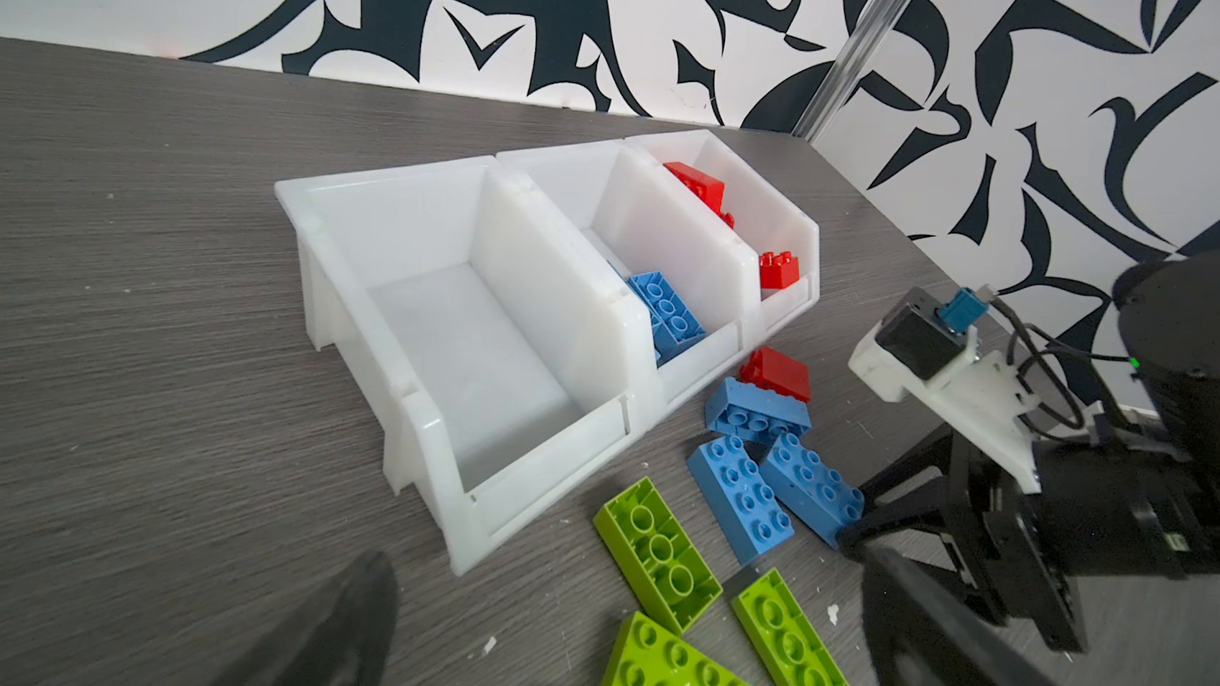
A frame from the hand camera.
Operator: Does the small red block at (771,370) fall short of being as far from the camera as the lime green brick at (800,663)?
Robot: no
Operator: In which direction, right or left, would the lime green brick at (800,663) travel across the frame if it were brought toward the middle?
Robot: left
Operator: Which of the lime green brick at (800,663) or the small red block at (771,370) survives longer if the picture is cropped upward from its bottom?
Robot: the small red block
